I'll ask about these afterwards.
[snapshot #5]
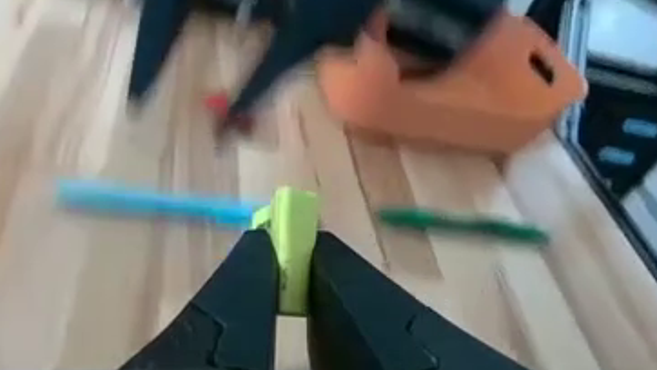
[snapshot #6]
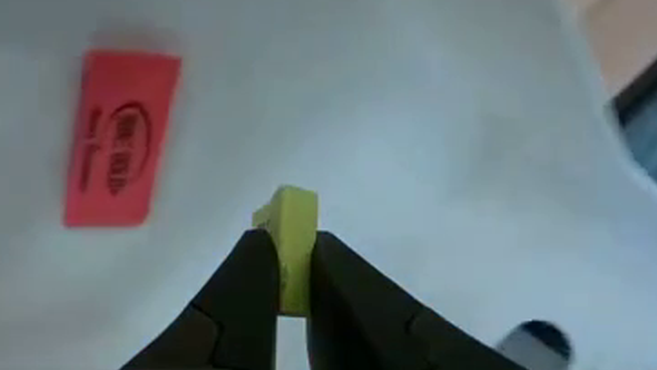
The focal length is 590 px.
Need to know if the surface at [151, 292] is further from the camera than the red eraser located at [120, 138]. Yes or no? Yes
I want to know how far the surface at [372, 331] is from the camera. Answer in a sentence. It's about 7.0 cm away.
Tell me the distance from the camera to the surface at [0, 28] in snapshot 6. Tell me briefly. Depth: 11.2 cm.
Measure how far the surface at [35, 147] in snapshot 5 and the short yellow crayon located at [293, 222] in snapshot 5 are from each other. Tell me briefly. About 29.5 cm.
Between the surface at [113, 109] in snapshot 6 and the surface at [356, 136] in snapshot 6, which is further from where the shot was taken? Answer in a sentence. I think the surface at [356, 136] in snapshot 6.
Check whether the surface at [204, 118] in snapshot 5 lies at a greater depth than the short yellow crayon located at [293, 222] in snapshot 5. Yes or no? Yes
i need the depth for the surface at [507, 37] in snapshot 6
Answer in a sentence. The surface at [507, 37] in snapshot 6 sits about 19.0 cm away.
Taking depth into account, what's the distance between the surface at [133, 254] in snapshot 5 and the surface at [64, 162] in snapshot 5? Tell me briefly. Close to 8.1 cm.
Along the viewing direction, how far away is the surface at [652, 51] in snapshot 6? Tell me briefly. About 23.4 cm from the camera.
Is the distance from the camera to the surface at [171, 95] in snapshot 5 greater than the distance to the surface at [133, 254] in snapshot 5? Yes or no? Yes
